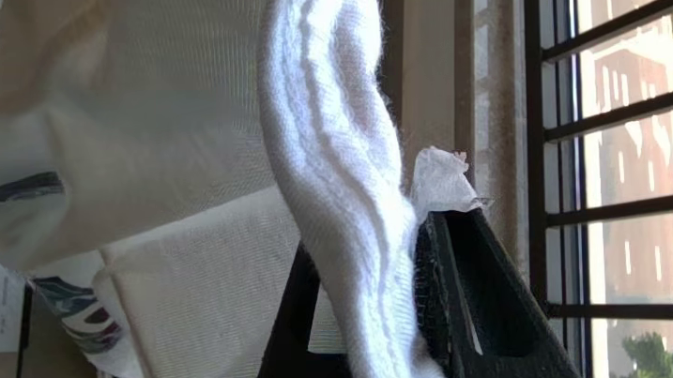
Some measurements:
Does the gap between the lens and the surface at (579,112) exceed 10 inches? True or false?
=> True
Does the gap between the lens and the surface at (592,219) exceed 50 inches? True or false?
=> False
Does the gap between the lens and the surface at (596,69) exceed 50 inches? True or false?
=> False
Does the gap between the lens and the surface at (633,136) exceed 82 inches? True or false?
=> False
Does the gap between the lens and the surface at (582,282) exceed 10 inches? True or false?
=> True
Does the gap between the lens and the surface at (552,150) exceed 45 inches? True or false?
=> False
